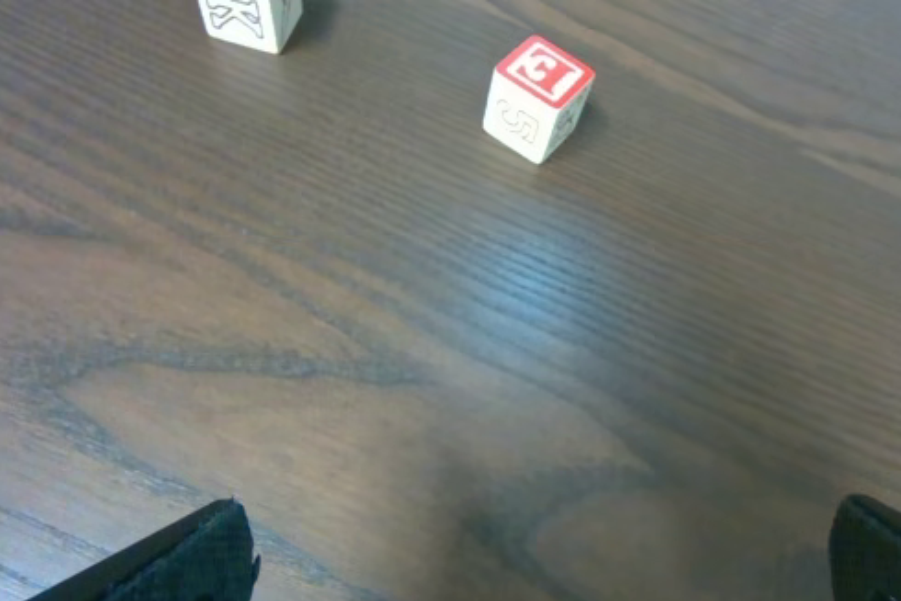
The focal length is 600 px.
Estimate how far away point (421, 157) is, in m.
0.231
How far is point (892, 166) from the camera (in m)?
0.291
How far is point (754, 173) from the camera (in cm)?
26.8
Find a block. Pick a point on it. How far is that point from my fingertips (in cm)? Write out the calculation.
Where the fingertips would meet: at (530, 547), depth ~ 9.5 cm
Block: at (543, 81), depth ~ 22.0 cm
Ahead = object depth - fingertip depth = 22.0 - 9.5 = 12.5 cm
Right of the fingertips ~ 0.5 cm
Down from the fingertips ~ -12.6 cm
Straight-line distance = sqrt(ahead**2 + right**2 + down**2) = sqrt(12.5**2 + 0.5**2 + (-12.6)**2) = 17.8 cm
